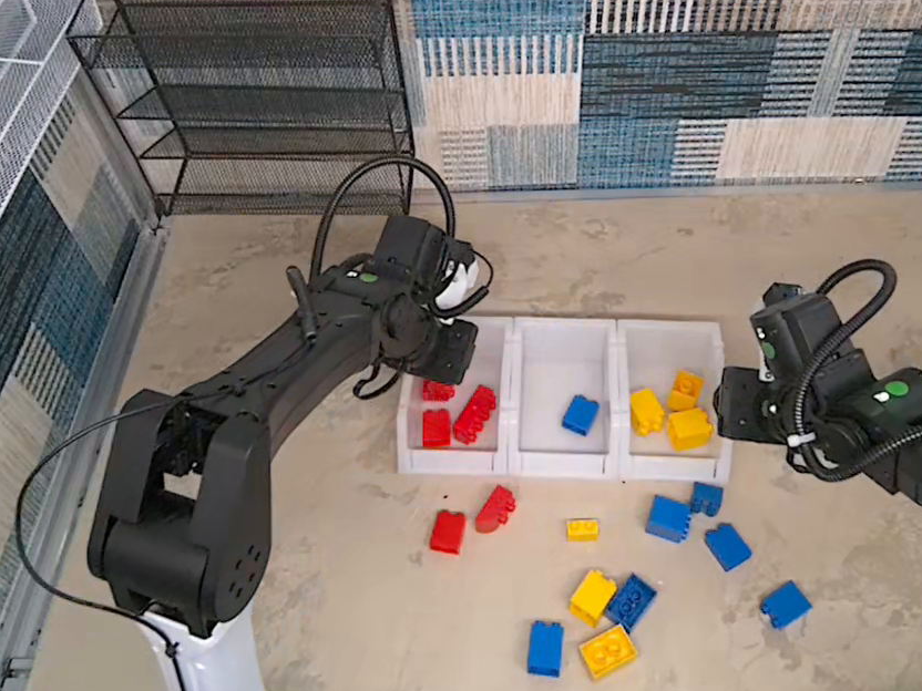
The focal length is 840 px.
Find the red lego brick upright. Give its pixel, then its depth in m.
(448, 530), 0.922 m
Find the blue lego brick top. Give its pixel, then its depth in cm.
(705, 497), 90.9 cm
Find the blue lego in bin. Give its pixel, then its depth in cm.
(580, 415), 99.5 cm
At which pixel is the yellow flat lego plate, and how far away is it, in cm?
(608, 652), 82.1 cm
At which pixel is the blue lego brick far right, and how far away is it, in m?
(786, 604), 0.855 m
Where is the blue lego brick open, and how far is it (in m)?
(667, 518), 0.899 m
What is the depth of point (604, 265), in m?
1.16
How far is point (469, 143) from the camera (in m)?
1.20
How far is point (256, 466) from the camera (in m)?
0.50
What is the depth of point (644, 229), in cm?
119.0
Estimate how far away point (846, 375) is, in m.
0.65
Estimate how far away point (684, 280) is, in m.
1.14
